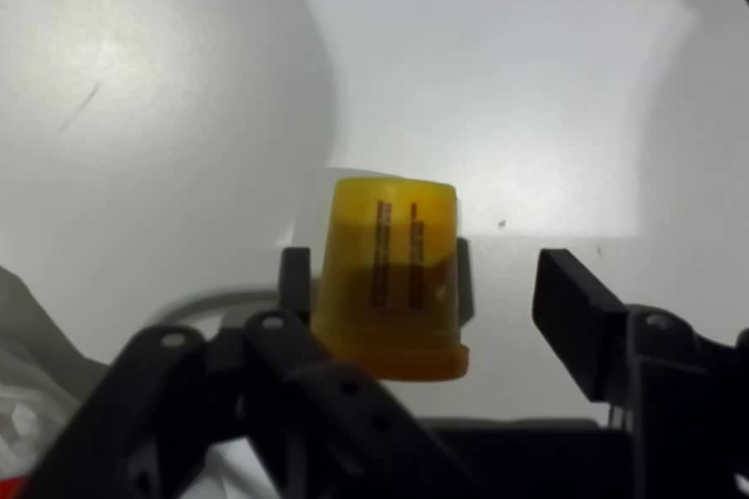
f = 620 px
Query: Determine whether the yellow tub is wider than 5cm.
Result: No.
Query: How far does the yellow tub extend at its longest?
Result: The estimated length of the yellow tub is 5.6cm.
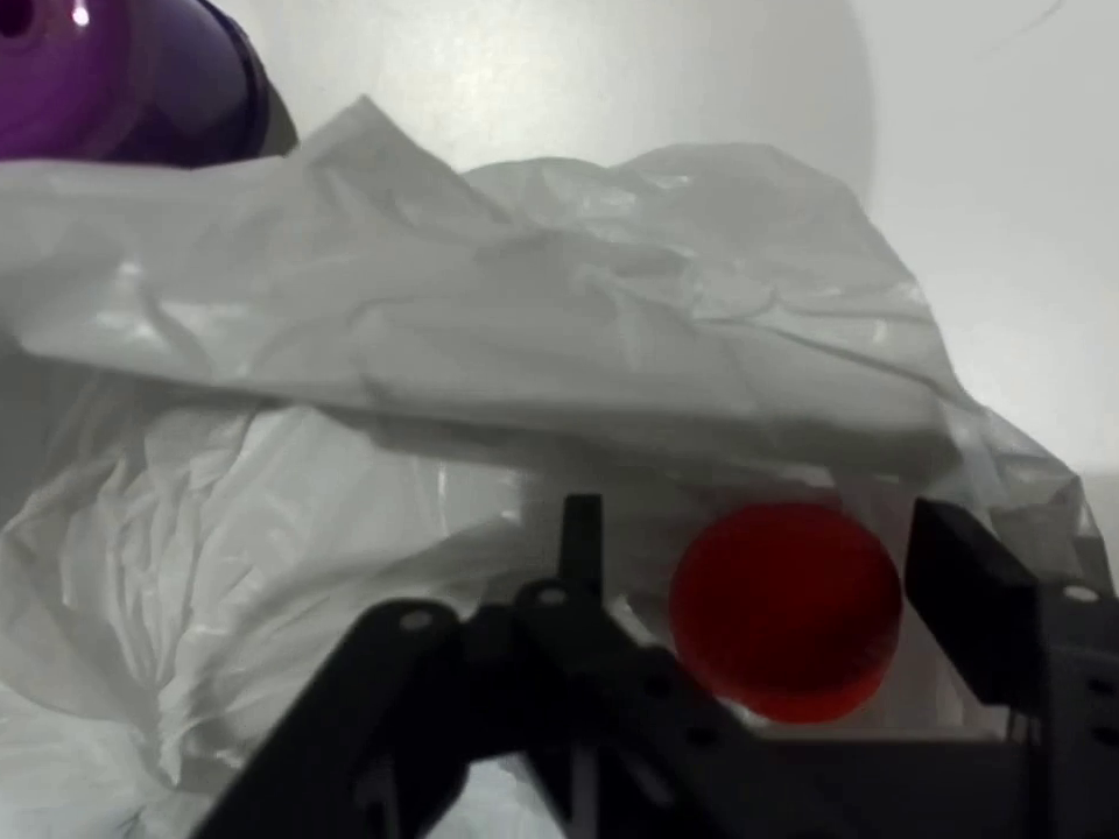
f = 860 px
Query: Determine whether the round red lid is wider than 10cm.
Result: No.
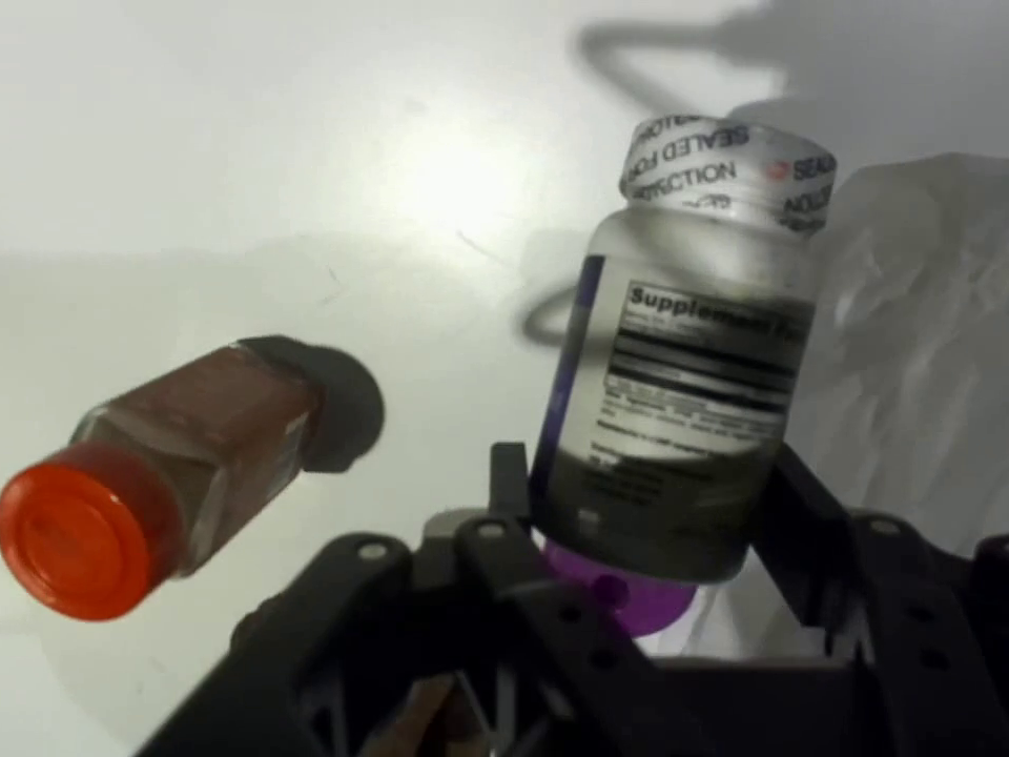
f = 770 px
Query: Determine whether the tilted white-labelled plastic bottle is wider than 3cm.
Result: Yes.
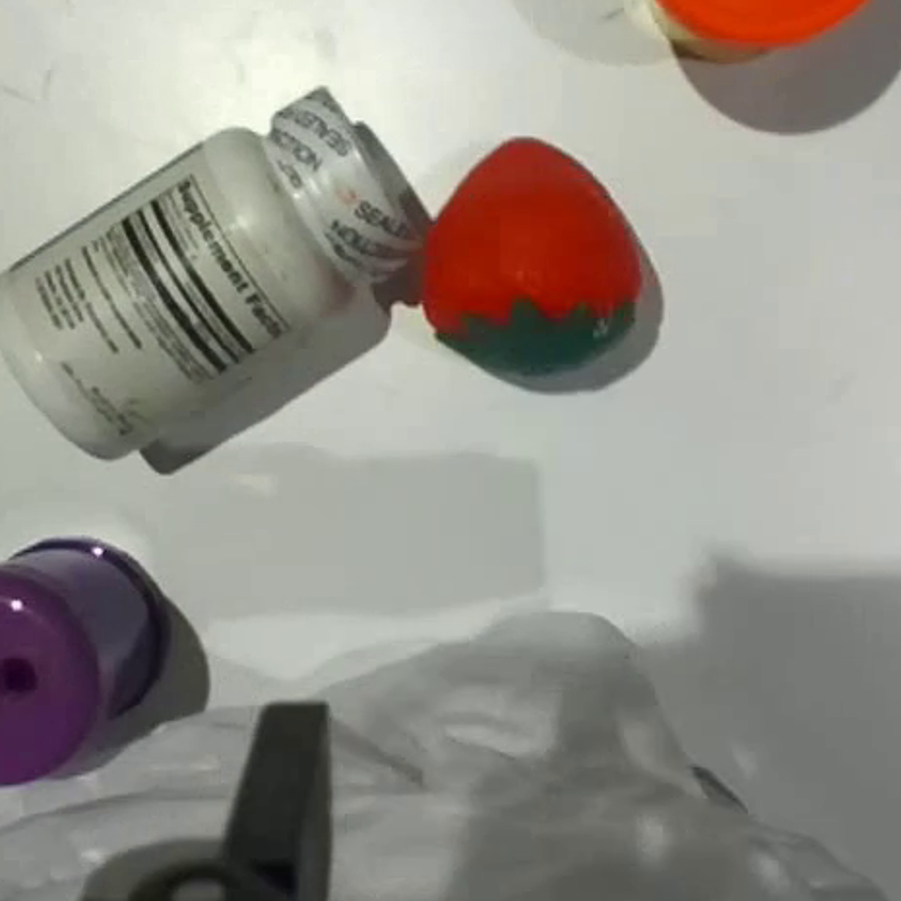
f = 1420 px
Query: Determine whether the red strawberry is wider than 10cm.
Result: No.
